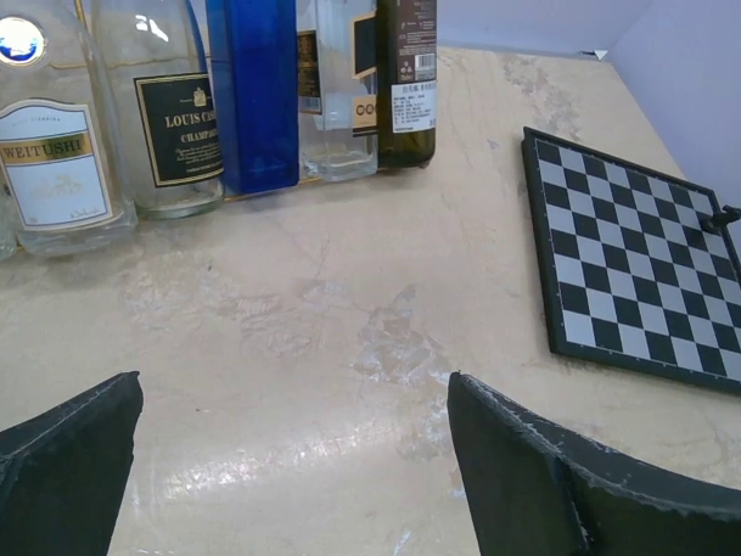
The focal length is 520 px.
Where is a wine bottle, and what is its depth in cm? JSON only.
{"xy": [411, 51], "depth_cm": 49.4}
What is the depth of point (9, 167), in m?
0.344
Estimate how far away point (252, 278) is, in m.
0.477
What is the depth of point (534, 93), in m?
0.757
